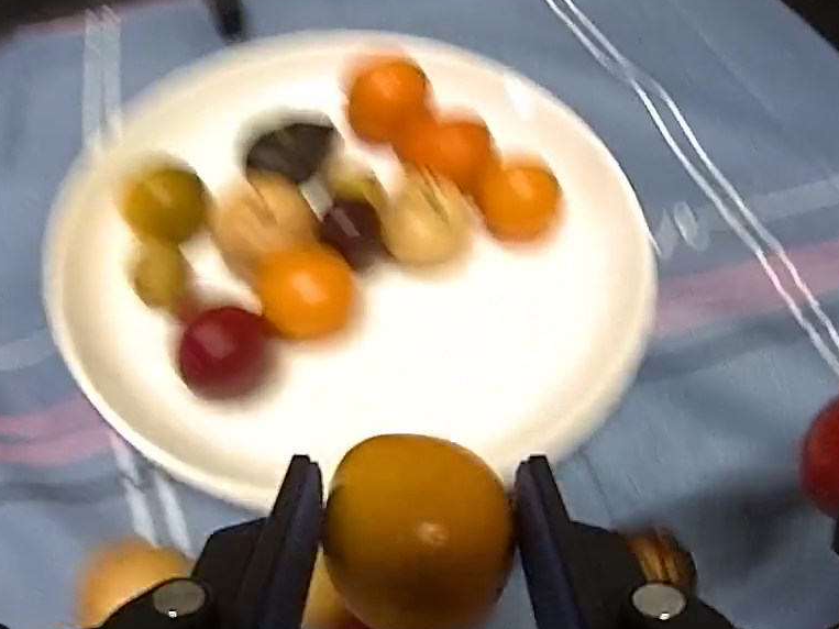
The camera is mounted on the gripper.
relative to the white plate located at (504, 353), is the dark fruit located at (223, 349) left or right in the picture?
left
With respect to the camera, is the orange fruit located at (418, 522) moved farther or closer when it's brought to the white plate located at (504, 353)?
farther
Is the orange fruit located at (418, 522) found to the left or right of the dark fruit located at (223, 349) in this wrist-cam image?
right
